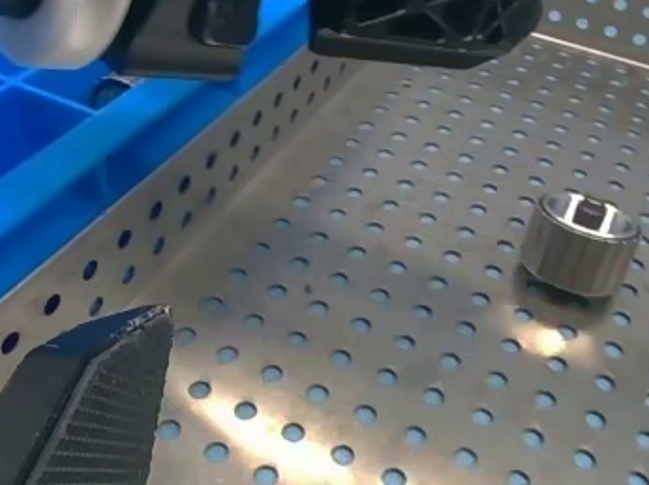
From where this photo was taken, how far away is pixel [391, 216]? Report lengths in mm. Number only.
303
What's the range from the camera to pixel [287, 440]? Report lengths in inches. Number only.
8.7
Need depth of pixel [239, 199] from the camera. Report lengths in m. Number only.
0.300
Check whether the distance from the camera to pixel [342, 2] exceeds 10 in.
no
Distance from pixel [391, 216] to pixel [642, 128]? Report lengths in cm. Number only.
15.4
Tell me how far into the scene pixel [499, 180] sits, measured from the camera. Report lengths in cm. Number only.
32.6
